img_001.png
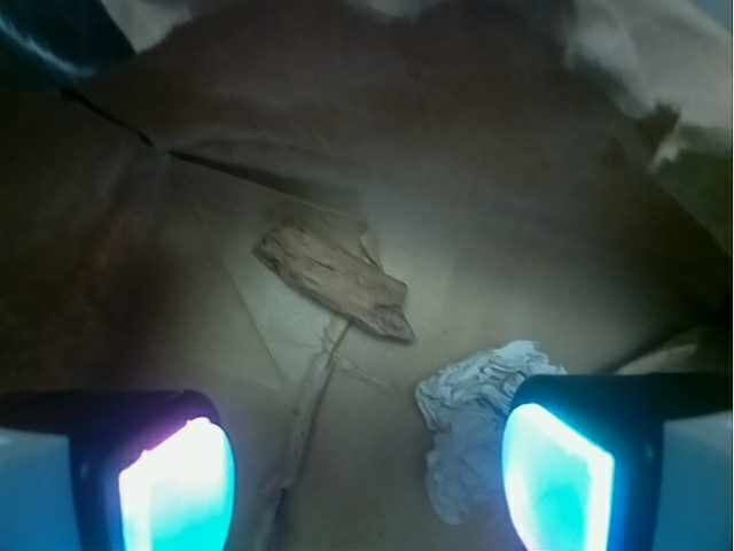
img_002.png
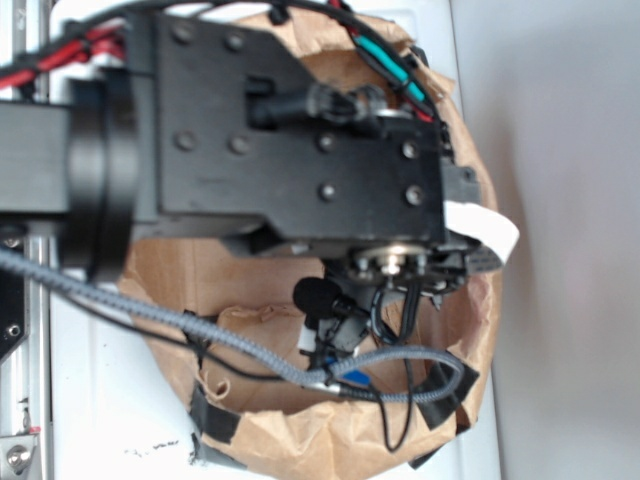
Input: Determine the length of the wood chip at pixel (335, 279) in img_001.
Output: Around 2.5 inches long.
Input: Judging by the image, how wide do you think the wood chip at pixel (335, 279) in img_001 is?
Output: Looks like 0.8 inches.
